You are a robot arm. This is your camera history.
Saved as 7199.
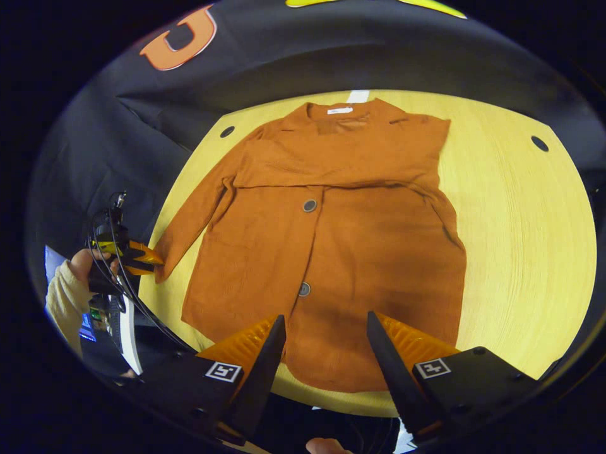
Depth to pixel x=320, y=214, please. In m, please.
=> Looks like 0.275 m.
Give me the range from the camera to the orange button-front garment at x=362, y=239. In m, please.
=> 0.252 m.
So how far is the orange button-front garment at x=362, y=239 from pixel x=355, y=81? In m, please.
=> My estimate is 0.470 m.
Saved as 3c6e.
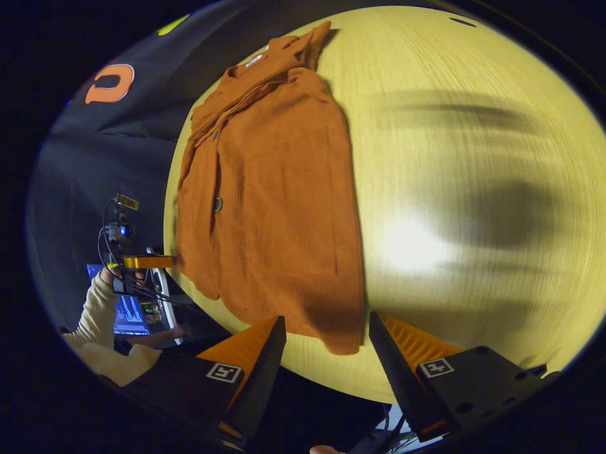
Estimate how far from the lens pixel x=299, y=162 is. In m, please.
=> Close to 0.184 m.
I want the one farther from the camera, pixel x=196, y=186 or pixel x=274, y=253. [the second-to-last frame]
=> Pixel x=196, y=186 is further.
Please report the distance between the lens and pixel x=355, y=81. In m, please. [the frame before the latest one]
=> Its depth is about 0.385 m.
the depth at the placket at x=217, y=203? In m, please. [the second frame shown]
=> About 0.283 m from the camera.
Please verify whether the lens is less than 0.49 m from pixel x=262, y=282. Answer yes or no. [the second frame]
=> Yes
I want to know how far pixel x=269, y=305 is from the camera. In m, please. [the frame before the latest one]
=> Looks like 0.262 m.
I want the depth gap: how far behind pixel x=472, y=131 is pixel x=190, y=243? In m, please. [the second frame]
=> Pixel x=190, y=243 is 0.272 m farther back.
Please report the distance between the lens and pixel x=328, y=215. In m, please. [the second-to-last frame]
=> 0.272 m or so.
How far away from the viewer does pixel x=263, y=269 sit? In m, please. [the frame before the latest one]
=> 0.285 m or so.
